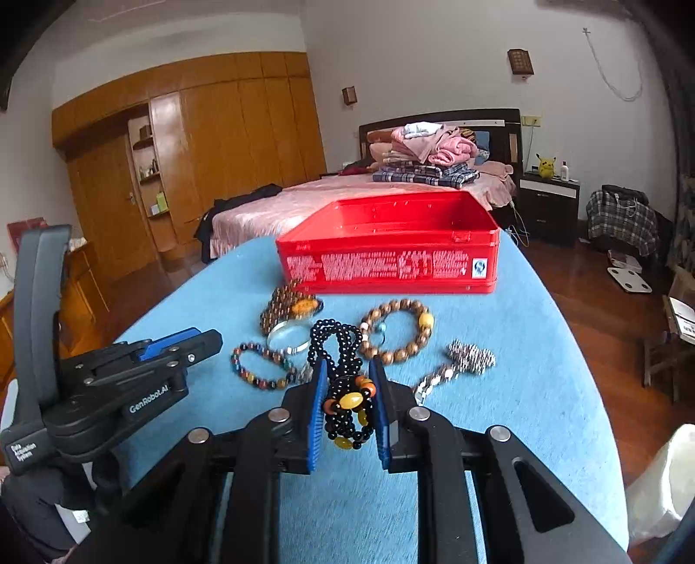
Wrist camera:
Input: how far away is the open red box at x=387, y=256 from the camera in this shot
Output: 26.2cm
Input: how far is it the nightstand at x=547, y=208 to the blue cloth table at x=521, y=391
Output: 195.0cm
Input: Is the silver watch at x=469, y=358 located more distant from the camera compared to the wooden wardrobe at x=196, y=143? True or false?
Output: false
Input: Could you estimate how far the surface at x=276, y=249 is from the camera?
Output: 49.7cm
Input: Who's closer to the camera, the amber stone at x=307, y=306 or the nightstand at x=547, y=208?
Output: the amber stone
